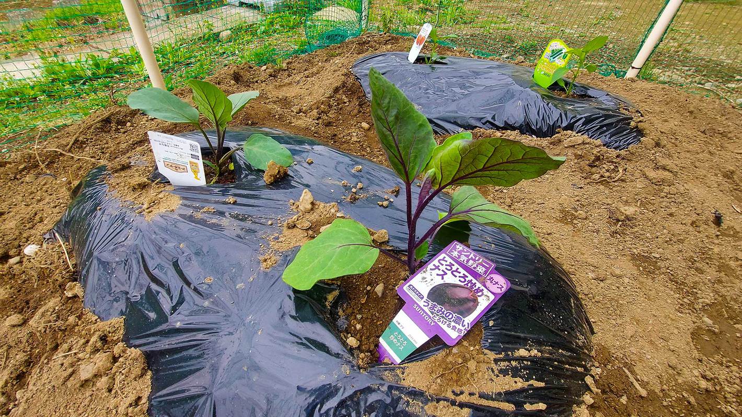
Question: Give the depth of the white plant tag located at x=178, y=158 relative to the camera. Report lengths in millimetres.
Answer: 492 mm

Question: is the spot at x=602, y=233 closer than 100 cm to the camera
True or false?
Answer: true

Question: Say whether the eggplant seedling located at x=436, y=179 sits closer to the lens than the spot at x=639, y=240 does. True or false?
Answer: true

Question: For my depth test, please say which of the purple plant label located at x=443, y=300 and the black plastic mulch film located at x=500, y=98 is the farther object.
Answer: the black plastic mulch film

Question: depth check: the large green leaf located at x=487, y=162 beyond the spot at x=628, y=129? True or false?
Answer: false

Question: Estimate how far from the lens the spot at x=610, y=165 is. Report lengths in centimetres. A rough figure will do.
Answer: 77 cm

